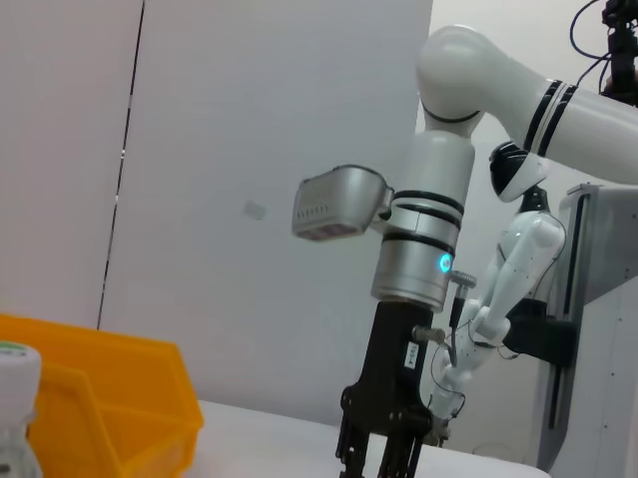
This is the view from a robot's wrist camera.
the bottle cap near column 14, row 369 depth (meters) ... 0.17
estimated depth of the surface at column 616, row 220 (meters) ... 1.84
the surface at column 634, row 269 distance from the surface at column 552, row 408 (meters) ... 0.50
